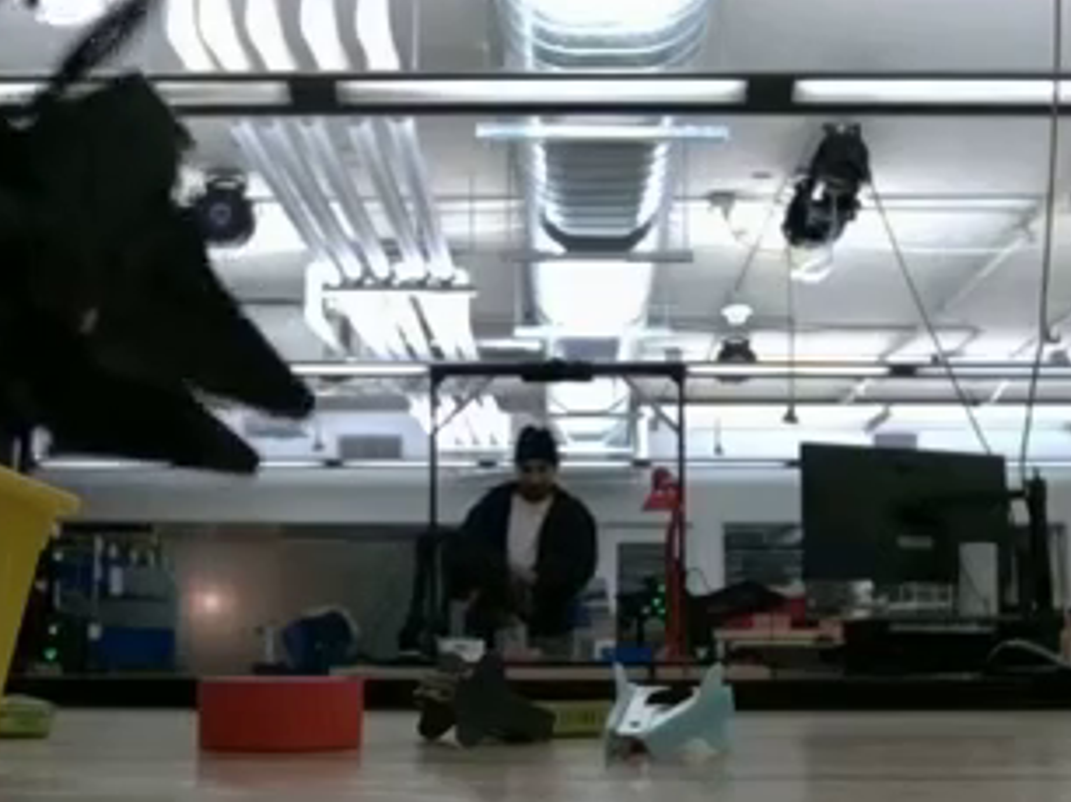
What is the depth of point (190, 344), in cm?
36.2
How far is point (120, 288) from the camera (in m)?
0.345
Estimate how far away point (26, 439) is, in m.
0.451
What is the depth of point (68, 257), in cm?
31.1
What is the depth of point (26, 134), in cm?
37.5
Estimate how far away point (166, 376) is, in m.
0.447
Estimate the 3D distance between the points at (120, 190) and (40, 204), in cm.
2.2
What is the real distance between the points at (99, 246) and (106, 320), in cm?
2.1
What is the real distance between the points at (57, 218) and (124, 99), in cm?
4.3
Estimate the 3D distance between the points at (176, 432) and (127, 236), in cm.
11.5
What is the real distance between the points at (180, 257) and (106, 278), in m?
0.034
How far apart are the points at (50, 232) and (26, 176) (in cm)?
1.7
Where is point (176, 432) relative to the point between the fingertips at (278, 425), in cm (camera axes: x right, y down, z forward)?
-4.4, 0.1, 1.9
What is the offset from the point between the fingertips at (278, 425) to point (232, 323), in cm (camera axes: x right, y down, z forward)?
-0.2, -2.9, -5.0
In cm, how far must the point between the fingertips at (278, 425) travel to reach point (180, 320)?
6.7
